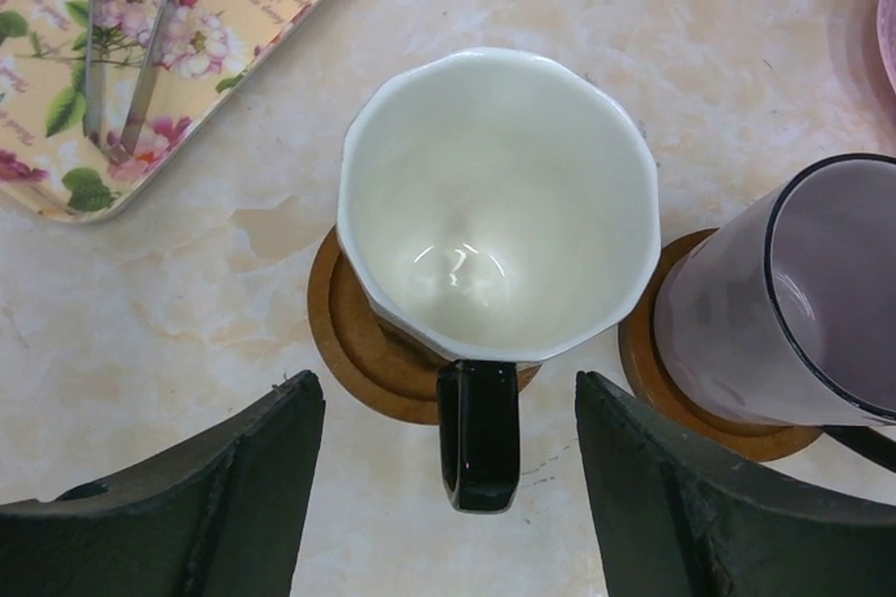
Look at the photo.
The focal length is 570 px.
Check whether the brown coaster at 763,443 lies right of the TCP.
Yes.

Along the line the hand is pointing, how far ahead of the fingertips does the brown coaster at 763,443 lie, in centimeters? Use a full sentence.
In the gripper's forward direction, the gap from the tips to the brown coaster at 763,443 measures 3.5 centimetres.

